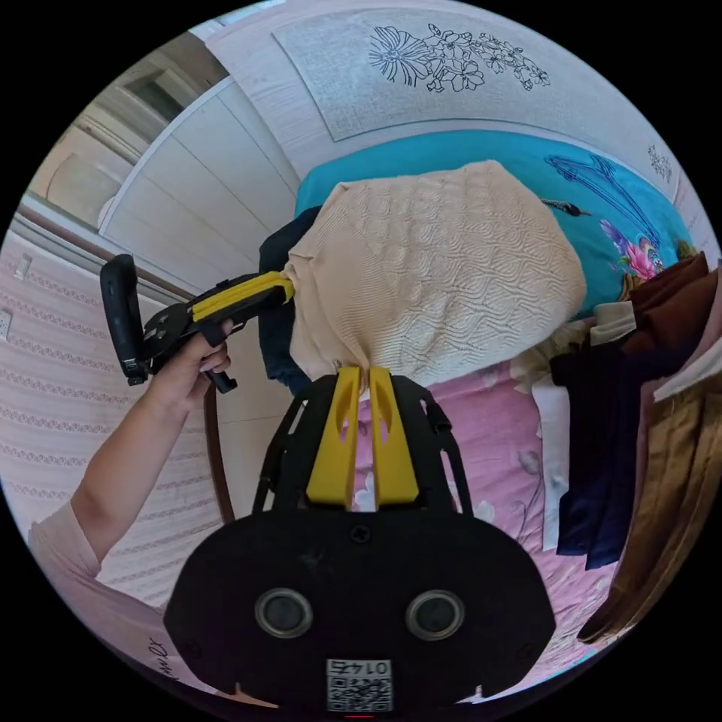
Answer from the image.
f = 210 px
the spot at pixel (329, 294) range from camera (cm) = 18.8
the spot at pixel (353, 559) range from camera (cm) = 3.8
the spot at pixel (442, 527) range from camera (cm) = 4.4
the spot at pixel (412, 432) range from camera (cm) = 7.9
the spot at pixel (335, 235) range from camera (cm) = 19.8
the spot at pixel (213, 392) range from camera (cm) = 112.5
